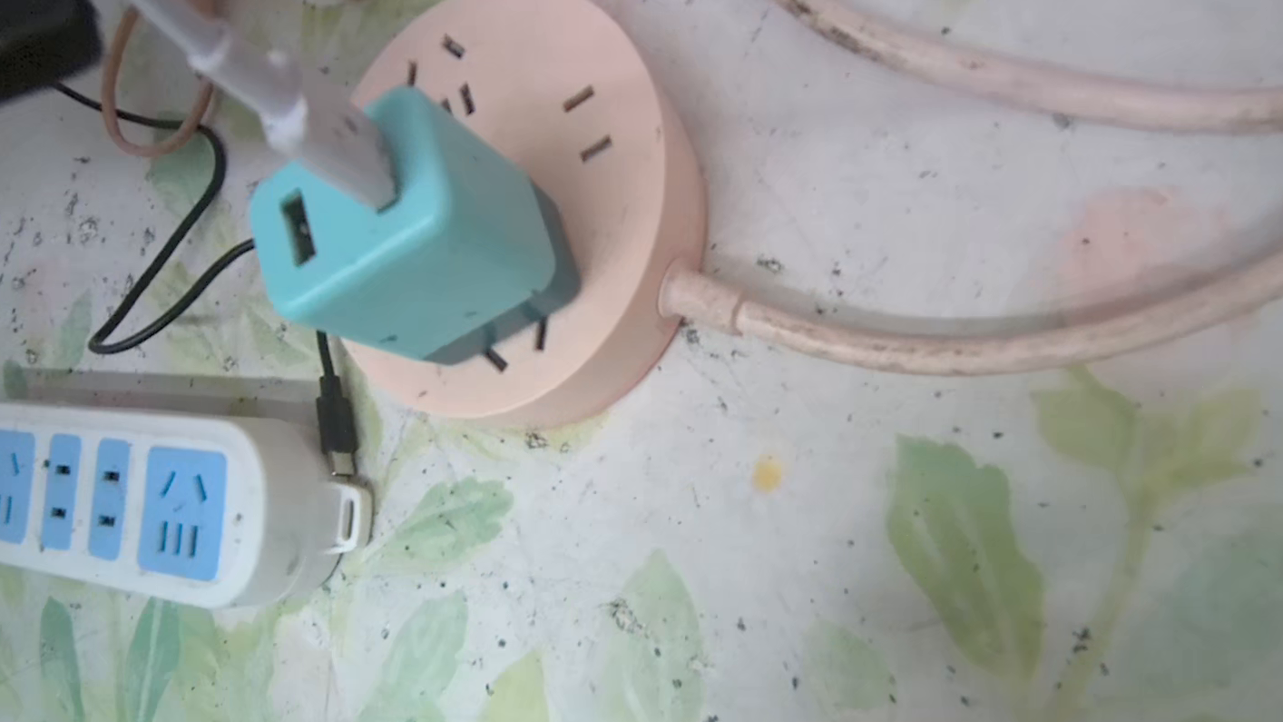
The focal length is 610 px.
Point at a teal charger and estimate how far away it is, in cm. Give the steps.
Location: (433, 276)
Edge pixels: (302, 324), (518, 167)
Apparent size = √((518 − 302)² + (324 − 167)²) = 267 px
Real size ≈ 4.7 cm
Distance from the camera = focal length × real size ÷ apparent size = 610 × 4.7 ÷ 267 = 10.7 cm
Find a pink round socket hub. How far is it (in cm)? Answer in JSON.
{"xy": [518, 53], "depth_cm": 14.6}
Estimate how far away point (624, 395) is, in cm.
16.4
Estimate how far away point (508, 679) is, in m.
0.171
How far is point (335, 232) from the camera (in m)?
0.100
